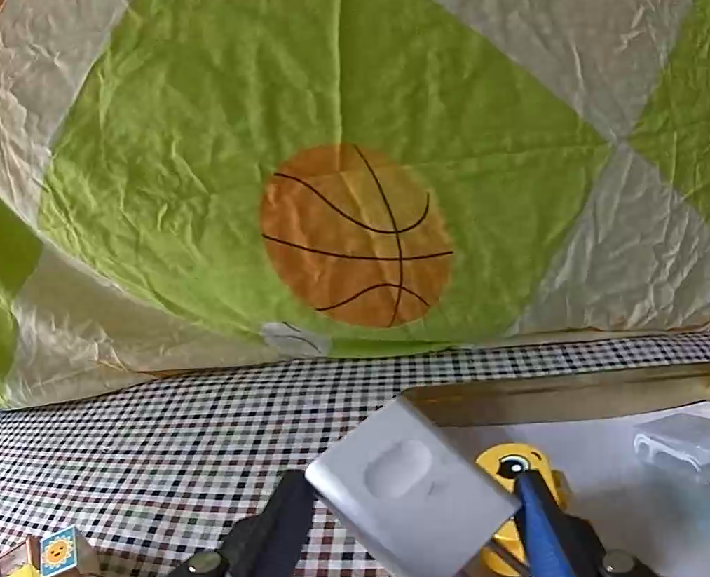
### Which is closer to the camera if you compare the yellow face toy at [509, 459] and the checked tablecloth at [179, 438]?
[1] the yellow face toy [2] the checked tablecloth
[1] the yellow face toy

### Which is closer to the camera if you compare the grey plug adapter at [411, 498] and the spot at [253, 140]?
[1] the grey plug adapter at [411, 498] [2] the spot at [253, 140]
[1] the grey plug adapter at [411, 498]

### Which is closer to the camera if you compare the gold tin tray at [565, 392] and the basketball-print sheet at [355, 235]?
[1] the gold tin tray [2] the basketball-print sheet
[1] the gold tin tray

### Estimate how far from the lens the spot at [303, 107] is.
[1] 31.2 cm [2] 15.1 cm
[1] 31.2 cm

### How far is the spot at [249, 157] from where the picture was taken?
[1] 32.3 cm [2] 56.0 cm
[1] 32.3 cm

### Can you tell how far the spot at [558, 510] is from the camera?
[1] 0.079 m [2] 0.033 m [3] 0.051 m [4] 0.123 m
[1] 0.079 m

